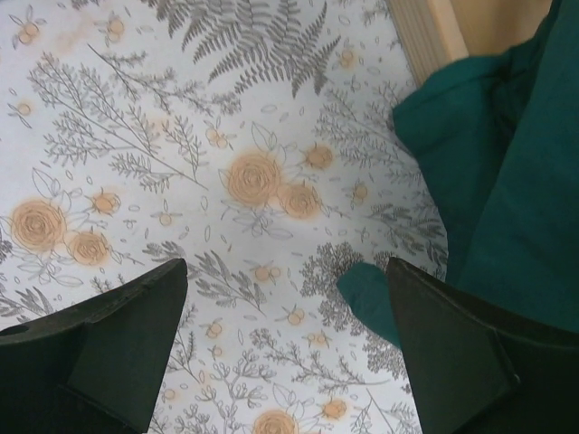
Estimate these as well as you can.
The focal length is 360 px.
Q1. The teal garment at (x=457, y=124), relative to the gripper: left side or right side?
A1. Right.

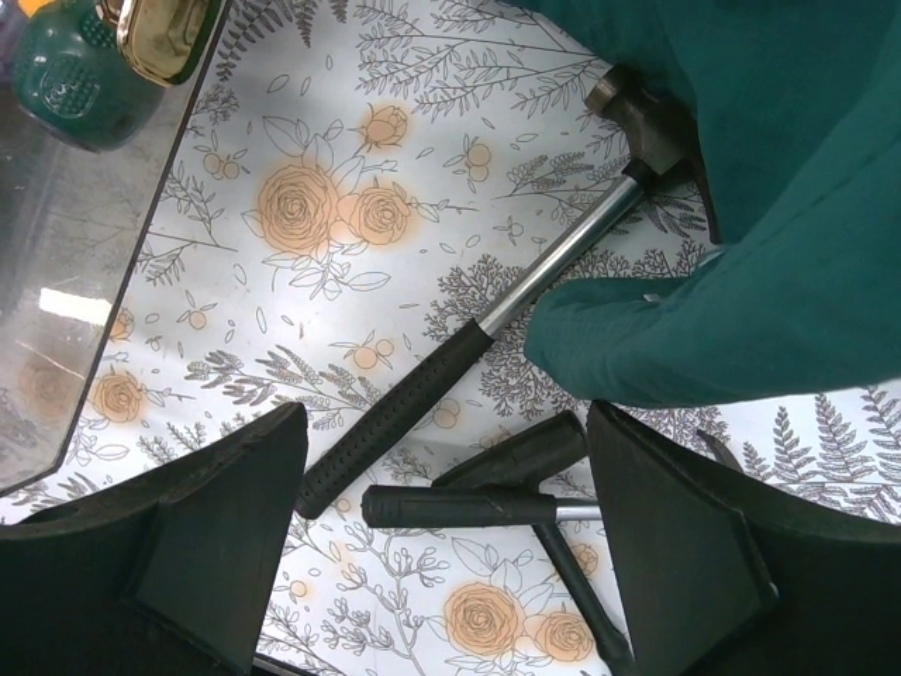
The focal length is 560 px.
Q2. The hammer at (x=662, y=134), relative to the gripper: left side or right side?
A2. Right.

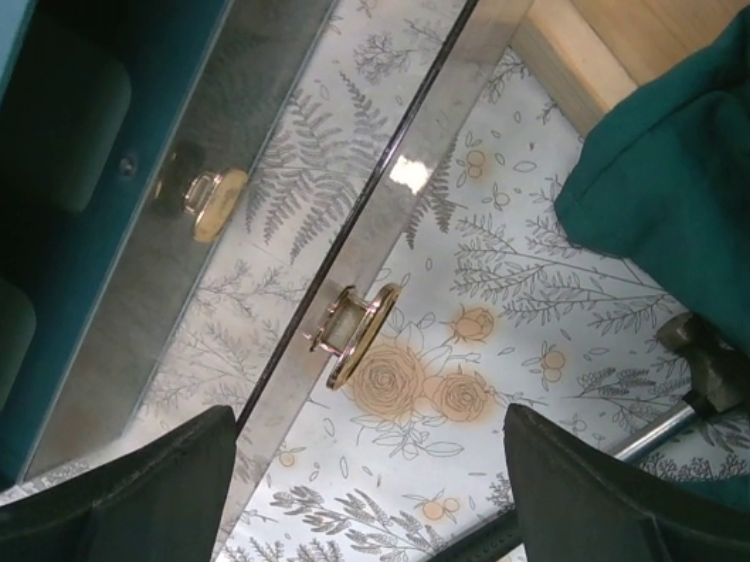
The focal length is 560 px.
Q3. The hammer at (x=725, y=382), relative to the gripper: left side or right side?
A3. Right.

